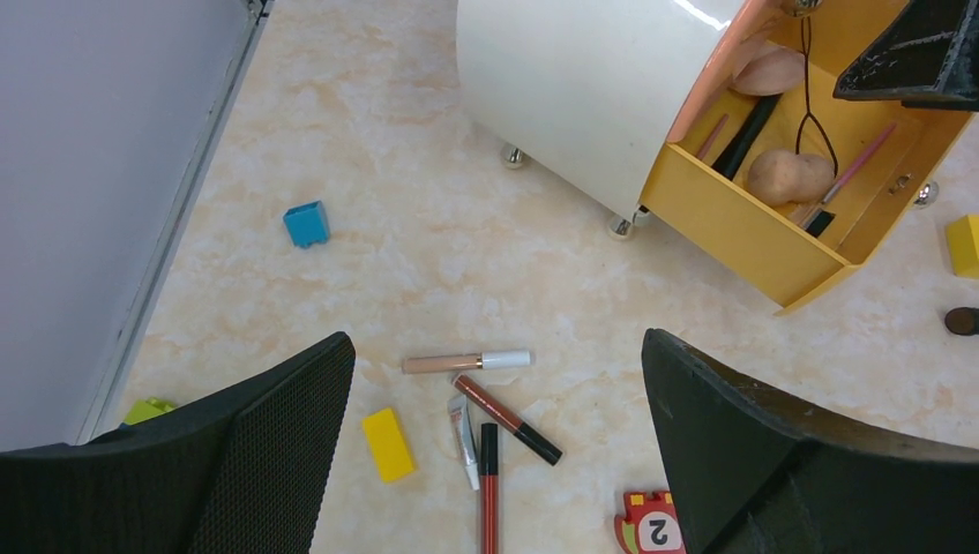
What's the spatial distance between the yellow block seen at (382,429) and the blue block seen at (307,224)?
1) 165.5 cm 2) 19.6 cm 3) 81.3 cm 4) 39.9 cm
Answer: 2
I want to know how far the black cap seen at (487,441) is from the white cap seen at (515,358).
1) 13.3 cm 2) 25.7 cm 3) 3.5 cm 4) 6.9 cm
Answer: 4
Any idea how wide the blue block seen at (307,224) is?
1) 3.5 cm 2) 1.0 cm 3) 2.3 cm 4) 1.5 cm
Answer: 1
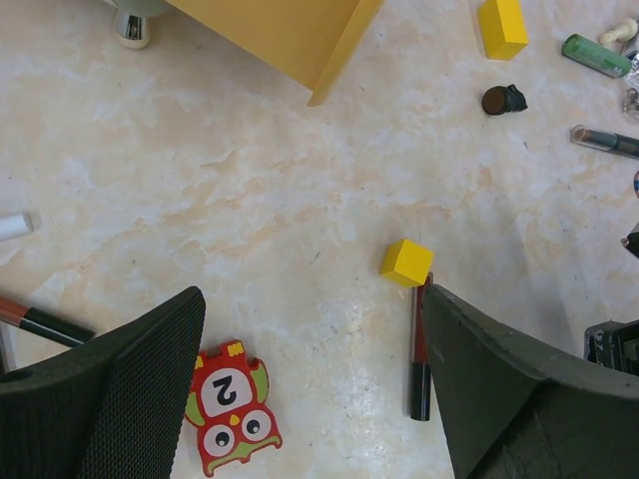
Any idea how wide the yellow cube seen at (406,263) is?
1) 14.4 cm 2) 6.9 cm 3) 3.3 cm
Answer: 3
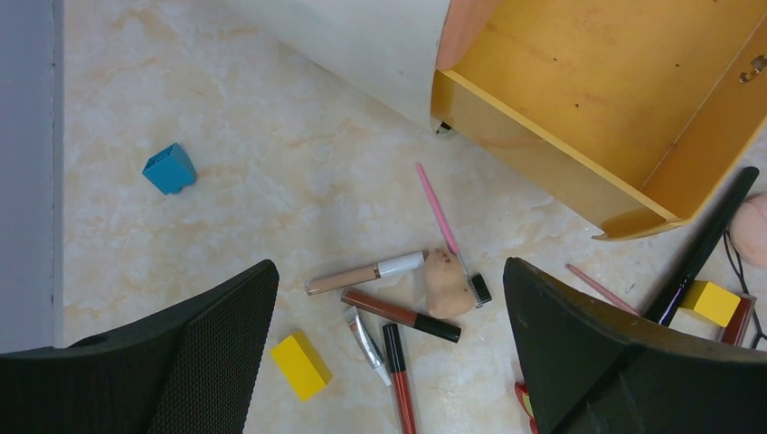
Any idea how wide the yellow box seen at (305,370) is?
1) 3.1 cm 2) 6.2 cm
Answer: 1
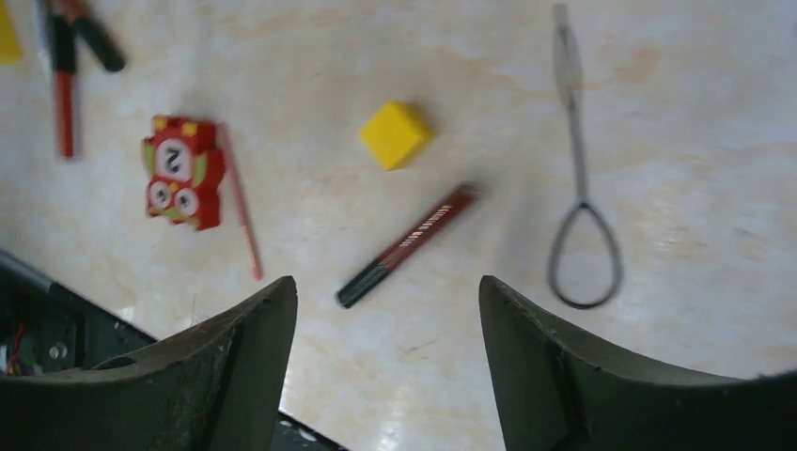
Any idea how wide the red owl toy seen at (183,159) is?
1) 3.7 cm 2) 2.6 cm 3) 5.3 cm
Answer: 3
